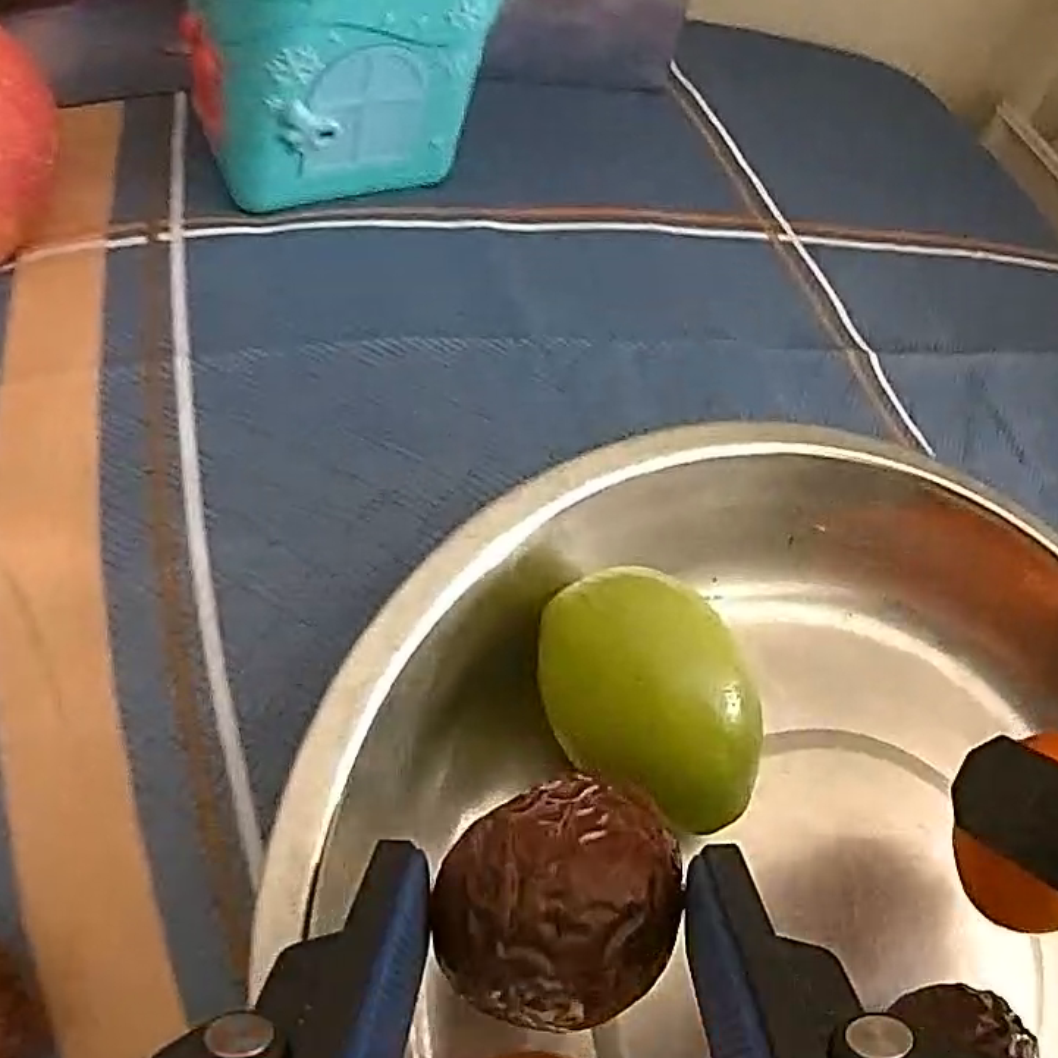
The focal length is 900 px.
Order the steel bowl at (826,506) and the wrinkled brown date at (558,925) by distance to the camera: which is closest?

the wrinkled brown date

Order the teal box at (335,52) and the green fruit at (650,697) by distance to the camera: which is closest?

the green fruit

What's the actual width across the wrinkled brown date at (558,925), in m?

approx. 0.034m

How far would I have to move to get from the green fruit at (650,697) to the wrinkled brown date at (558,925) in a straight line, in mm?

approx. 52mm

